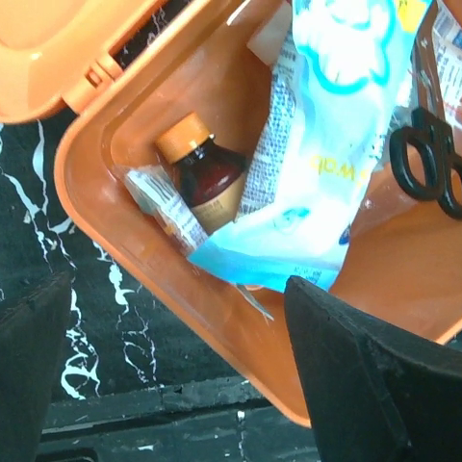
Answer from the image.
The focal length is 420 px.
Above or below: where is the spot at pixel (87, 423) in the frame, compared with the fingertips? below
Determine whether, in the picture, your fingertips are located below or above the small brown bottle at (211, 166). below
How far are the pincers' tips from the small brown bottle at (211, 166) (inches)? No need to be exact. about 4 in
